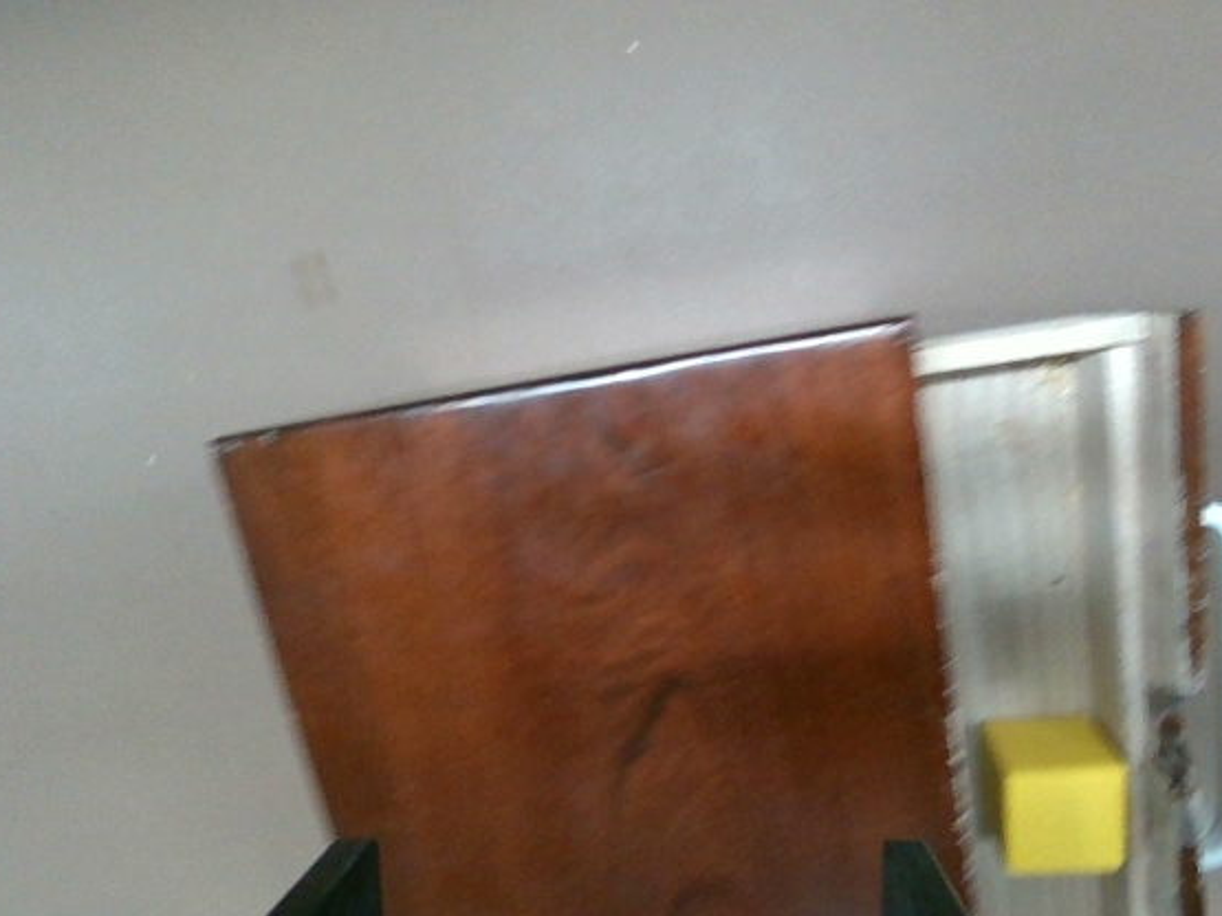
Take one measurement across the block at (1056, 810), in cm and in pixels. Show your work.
Real span ≈ 6.7 cm
Opposite edges: (1050, 716), (1060, 874)
Span in pixels = √((1060 - 1050)² + (874 - 716)²) = 158 px
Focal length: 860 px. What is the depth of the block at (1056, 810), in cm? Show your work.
Depth = focal length · real span / span in pixels = 860 · 6.7 / 158 = 36.5 cm
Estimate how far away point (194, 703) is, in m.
0.592
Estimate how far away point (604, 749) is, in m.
0.327
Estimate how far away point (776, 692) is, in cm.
31.2
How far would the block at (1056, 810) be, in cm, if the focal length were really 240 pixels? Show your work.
Depth = focal length · real span / span in pixels = 240 · 6.7 / 158 = 10.2 cm
